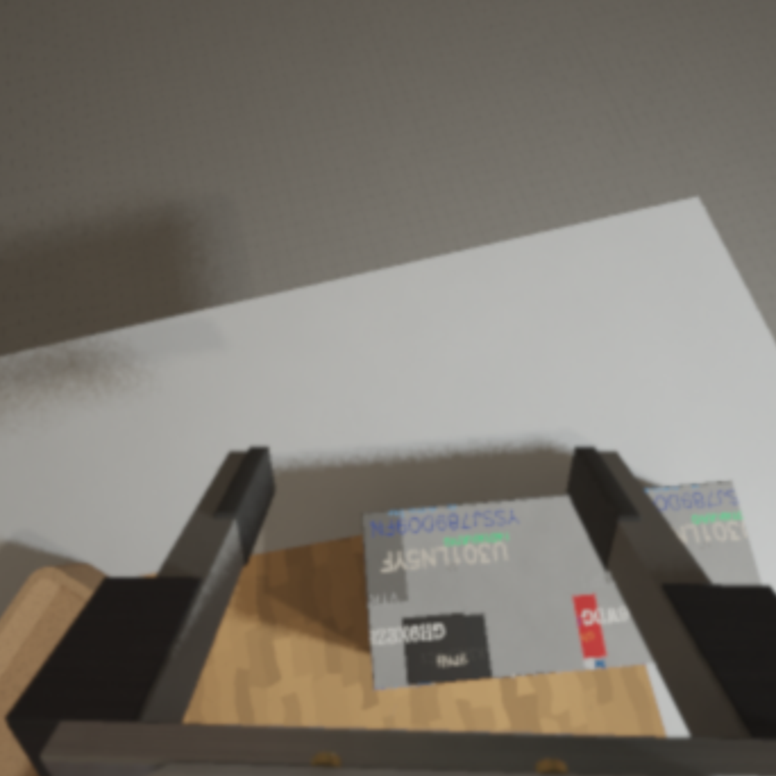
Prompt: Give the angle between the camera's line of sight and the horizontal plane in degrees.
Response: 74

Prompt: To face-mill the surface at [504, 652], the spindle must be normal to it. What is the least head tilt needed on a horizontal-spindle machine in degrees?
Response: 90

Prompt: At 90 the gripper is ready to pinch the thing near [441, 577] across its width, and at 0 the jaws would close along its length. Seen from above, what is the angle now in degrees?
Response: 5

